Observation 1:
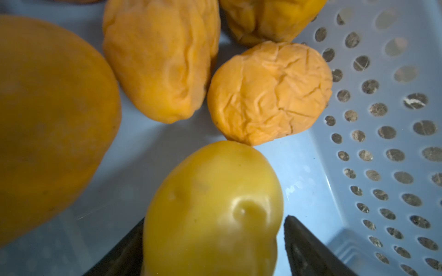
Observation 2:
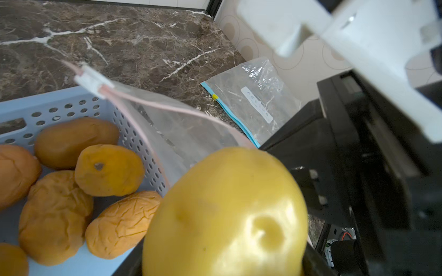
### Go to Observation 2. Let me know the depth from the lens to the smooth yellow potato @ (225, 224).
6.0 cm

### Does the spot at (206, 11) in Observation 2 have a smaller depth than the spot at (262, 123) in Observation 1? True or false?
false

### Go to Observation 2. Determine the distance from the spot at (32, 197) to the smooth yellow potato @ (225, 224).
23.0 cm

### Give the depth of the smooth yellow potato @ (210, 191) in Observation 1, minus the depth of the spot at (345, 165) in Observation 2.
-2.1 cm

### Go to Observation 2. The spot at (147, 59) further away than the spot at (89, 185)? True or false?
true

